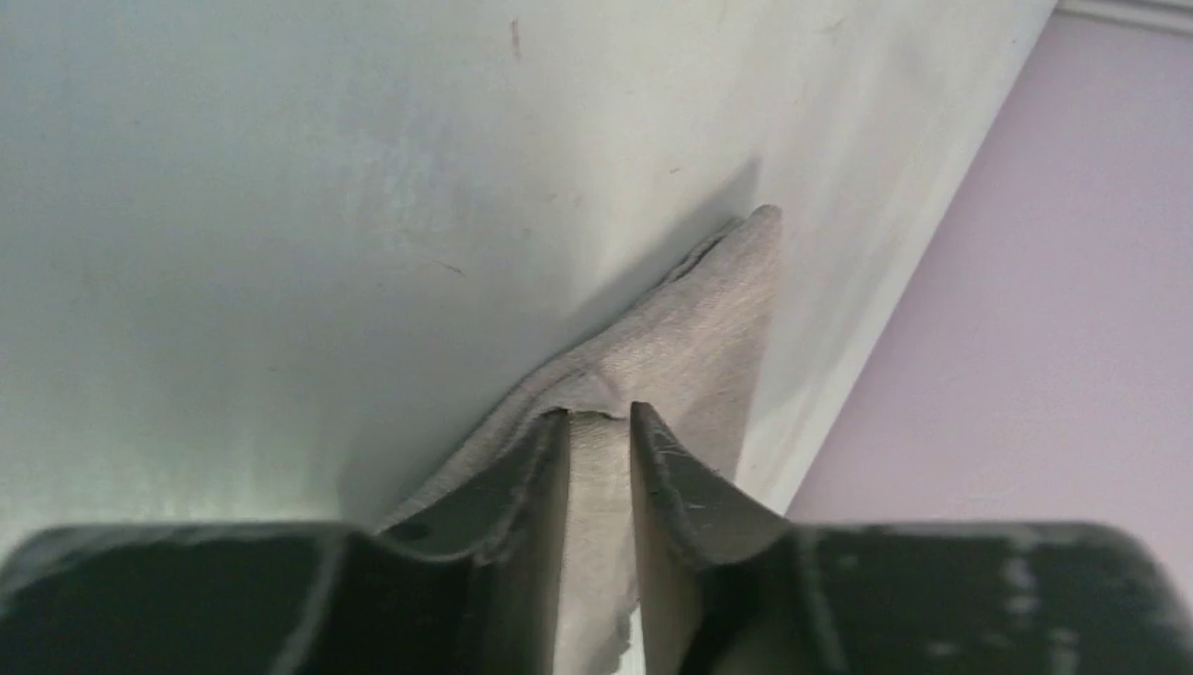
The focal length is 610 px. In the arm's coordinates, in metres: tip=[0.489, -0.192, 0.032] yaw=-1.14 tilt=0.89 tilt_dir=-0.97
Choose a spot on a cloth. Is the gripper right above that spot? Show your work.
Cloth: at (673, 357)
Where the gripper would land: (591, 411)
Error right in the image ≈ 0.035 m
Error up in the image ≈ -0.008 m (as if seen from straight overhead; perspective puts the point's pixel above the landing spot)
Image right, in the arm's axes = (cos(yaw), sin(yaw)) = (cos(-1.14), sin(-1.14)) = (0.418, -0.909)
Image up, in the arm's axes = (-sin(yaw), cos(yaw)) = (0.909, 0.418)
Move = error right · image right + error up · image up = 0.035 · (0.418, -0.909) + (-0.008) · (0.909, 0.418) = (0.007, -0.035) m
Goal = tip + move = (0.489, -0.192) + (0.007, -0.035) = (0.496, -0.227) m
Distance to move = √(0.007² + (-0.035)²) = 0.036 m
Lined up (within 0.02 m)? 0.036 ≥ 0.02, so no
